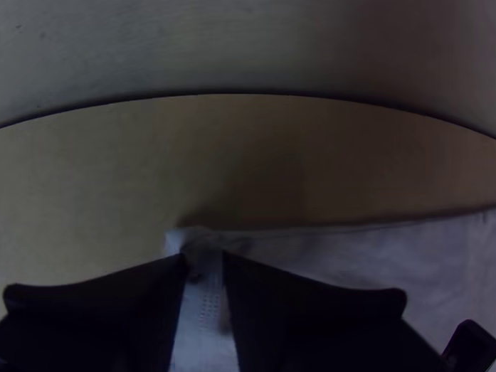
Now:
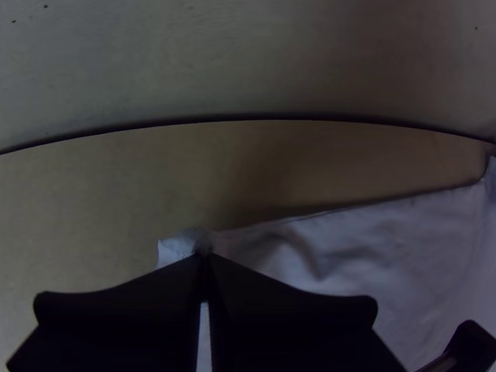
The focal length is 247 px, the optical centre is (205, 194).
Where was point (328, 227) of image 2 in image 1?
[403, 245]
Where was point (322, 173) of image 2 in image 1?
[397, 174]
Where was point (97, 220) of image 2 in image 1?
[95, 224]
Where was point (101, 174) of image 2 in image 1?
[103, 158]
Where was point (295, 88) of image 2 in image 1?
[369, 63]
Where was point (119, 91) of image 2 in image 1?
[135, 44]
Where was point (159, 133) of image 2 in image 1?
[188, 104]
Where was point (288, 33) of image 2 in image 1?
out of view
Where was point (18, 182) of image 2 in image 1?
[1, 166]
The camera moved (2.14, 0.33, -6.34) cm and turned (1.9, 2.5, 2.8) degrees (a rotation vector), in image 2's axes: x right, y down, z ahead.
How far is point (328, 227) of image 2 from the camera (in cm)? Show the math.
Same point in image 1: (403, 245)
Lens distortion: too large to triangulate
Depth by eye ≈ 18.3 cm
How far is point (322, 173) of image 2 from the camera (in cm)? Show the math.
Same point in image 1: (397, 174)
Lens distortion: too large to triangulate
Depth by eye ≈ 19.6 cm
